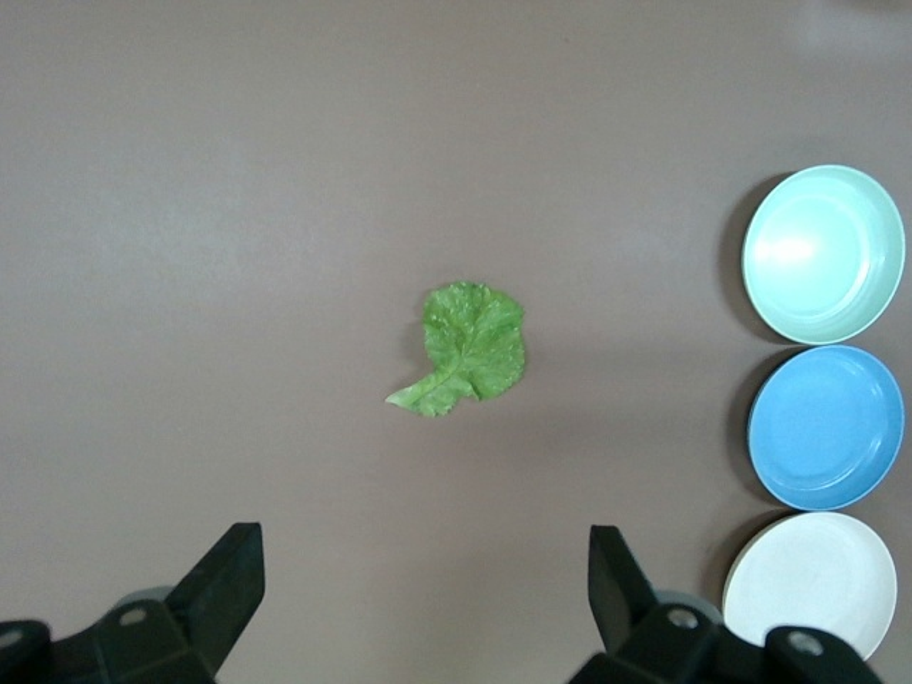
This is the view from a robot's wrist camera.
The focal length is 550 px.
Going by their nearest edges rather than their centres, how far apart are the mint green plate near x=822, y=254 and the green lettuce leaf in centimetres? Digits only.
25.0

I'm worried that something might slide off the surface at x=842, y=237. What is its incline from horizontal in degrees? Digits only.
1

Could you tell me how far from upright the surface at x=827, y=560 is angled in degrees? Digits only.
88

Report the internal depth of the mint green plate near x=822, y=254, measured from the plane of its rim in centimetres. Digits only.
1.6

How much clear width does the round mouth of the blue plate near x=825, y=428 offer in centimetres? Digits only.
18.3

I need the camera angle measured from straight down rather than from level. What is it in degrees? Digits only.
9

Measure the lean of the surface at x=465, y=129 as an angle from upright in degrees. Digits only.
90

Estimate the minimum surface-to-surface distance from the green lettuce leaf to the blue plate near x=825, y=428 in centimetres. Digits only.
27.6

